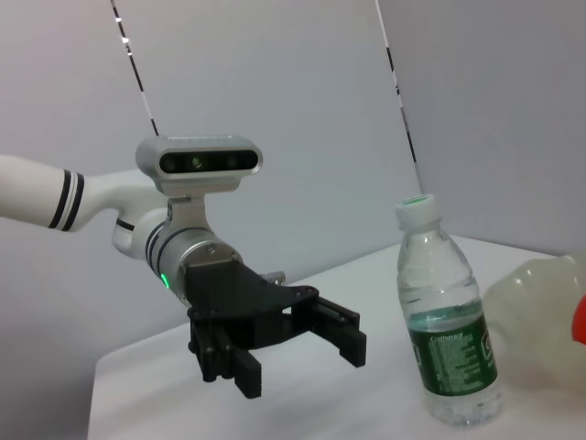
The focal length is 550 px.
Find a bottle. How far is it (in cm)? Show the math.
Pixel: (436, 283)
Edges: (405, 320), (481, 302)
Size in the image = sqrt((481 - 405)^2 + (320 - 302)^2) = 78 px
Physical size: about 5.8 cm
Distance from the camera = focal length * physical size / size in the image = 550 * 5.8 / 78 = 40.9 cm
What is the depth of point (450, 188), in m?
0.90
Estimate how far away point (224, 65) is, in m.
0.86
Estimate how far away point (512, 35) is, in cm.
68.0
